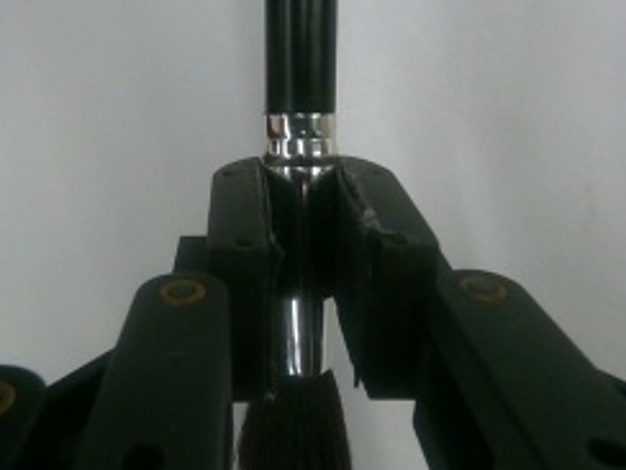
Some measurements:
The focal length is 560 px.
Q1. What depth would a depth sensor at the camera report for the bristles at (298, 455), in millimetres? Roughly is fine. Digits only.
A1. 92

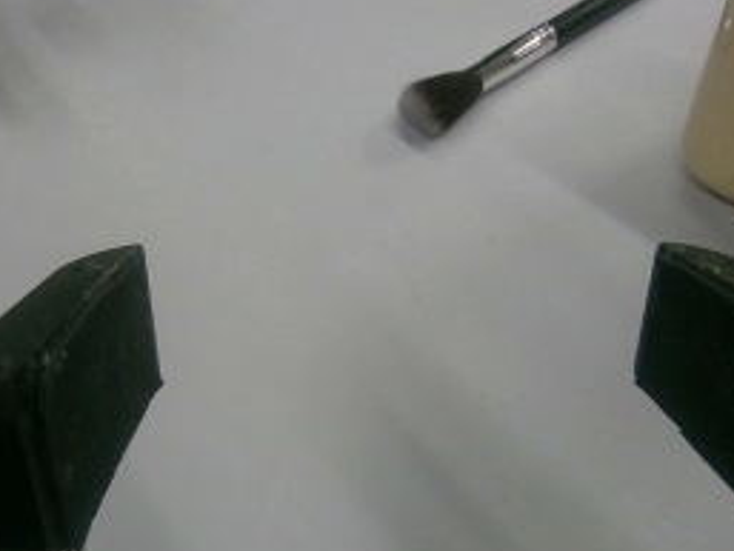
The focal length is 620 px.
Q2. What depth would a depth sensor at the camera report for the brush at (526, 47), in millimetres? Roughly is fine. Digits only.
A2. 272

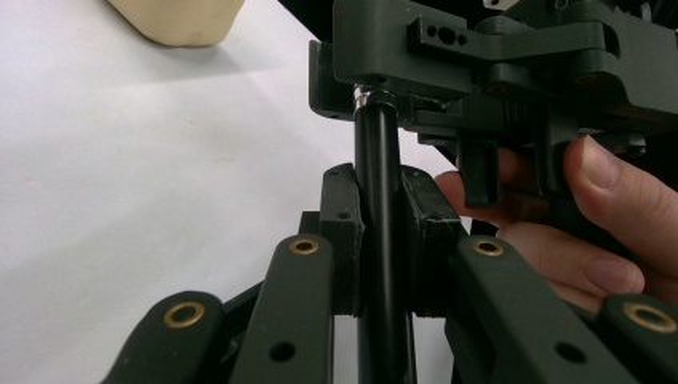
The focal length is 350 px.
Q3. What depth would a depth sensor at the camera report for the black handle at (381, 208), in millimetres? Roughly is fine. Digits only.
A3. 88

